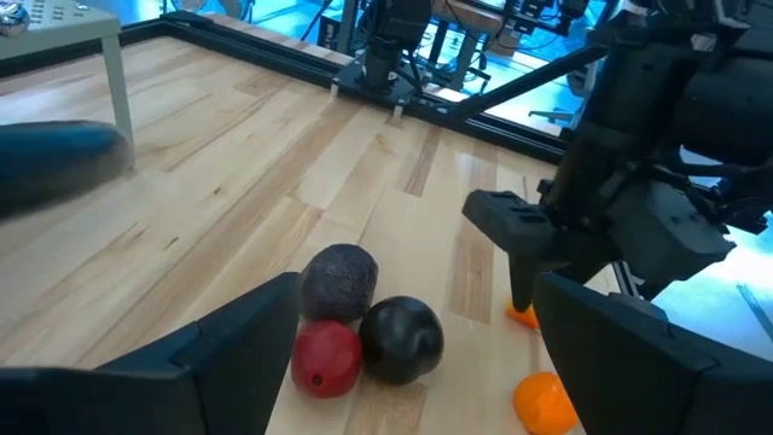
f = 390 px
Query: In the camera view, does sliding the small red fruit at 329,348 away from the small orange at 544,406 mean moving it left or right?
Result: left
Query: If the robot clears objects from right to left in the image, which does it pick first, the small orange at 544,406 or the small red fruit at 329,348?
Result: the small orange
